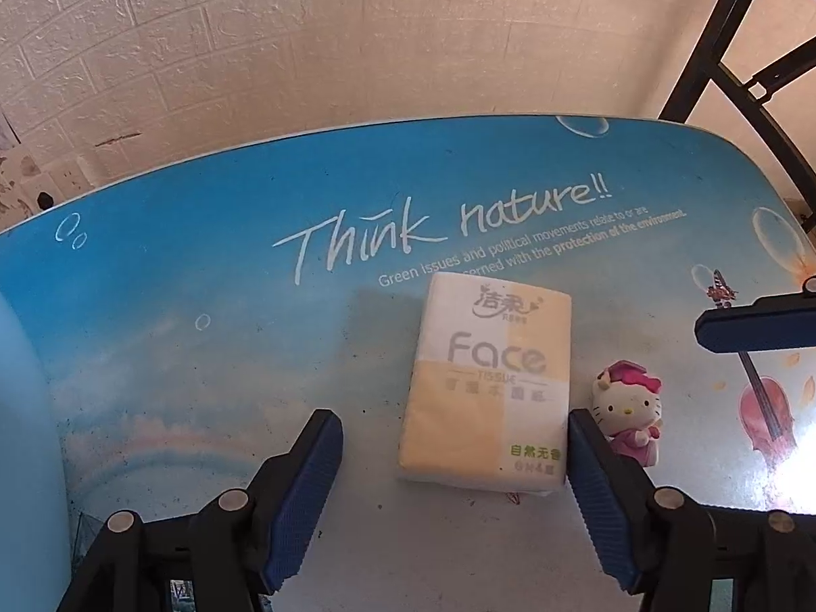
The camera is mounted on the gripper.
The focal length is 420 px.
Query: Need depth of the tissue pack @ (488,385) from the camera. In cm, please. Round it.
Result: I'd estimate 11 cm.
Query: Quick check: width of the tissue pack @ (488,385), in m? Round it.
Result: I'd say 0.05 m.
